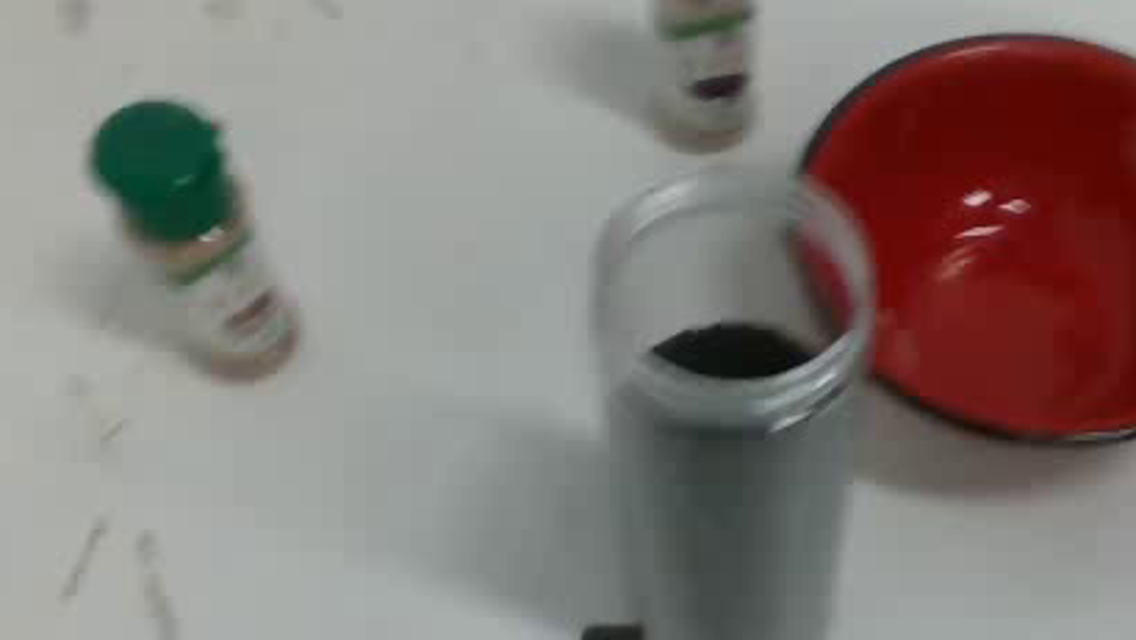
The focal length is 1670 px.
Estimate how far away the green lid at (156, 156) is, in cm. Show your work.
Real size ≈ 3.8 cm
Edges: (143, 104), (178, 238)
Size in pixels = √((178 − 143)² + (238 − 104)²) = 138 px
Distance = focal length × real size / size in pixels = 1670 × 3.8 / 138 = 46.0 cm
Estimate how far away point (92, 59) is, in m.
0.614
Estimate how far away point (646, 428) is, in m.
0.372
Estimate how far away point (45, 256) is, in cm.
57.2
